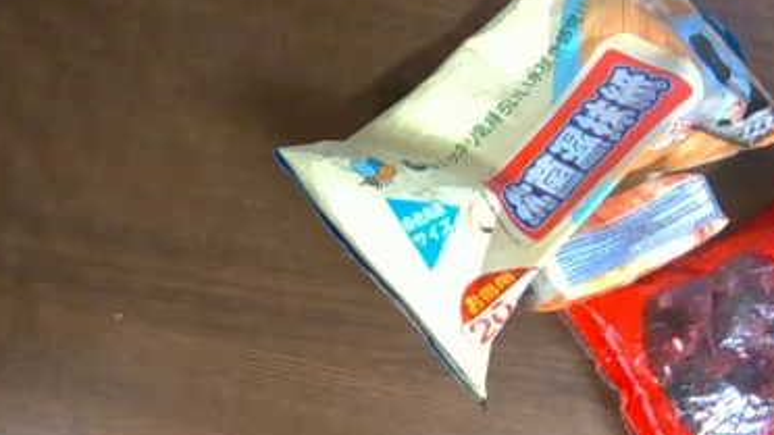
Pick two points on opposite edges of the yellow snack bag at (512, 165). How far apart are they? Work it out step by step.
Physical size ≈ 18.2 cm
Opposite edges: (375, 279), (699, 12)
Size in pixels = √((699 - 375)² + (279 - 12)²) = 420 px
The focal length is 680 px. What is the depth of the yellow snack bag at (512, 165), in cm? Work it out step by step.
Distance from the camera = focal length · physical size / size in pixels = 680 · 18.2 / 420 = 29.5 cm
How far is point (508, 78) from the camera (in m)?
0.303
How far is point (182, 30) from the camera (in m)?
0.326
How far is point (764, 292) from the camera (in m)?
0.294
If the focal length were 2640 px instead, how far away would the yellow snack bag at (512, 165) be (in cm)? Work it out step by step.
Distance from the camera = focal length · physical size / size in pixels = 2640 · 18.2 / 420 = 114.4 cm
